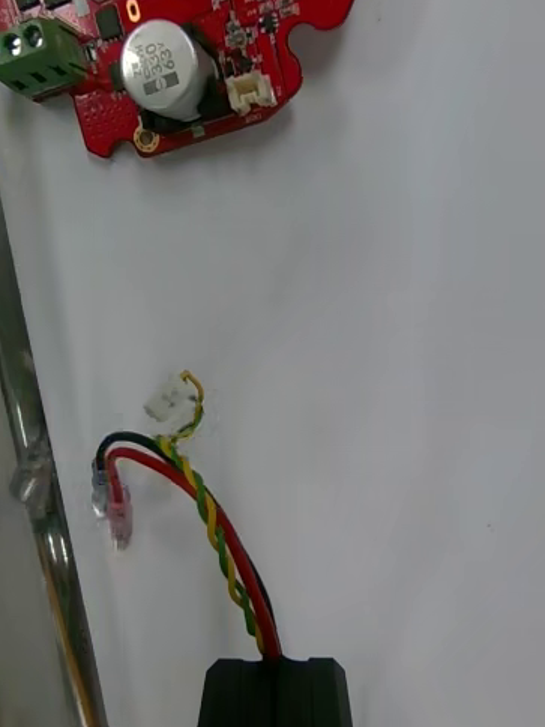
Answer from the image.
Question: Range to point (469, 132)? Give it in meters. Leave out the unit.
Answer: 0.135

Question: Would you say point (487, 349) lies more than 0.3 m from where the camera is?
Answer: No.

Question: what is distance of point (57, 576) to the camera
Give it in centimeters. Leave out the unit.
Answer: 15.6

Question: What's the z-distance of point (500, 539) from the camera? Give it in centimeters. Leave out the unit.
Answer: 15.1

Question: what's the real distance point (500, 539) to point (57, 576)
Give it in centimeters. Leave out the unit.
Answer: 11.7

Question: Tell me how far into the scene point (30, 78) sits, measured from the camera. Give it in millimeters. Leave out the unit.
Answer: 129

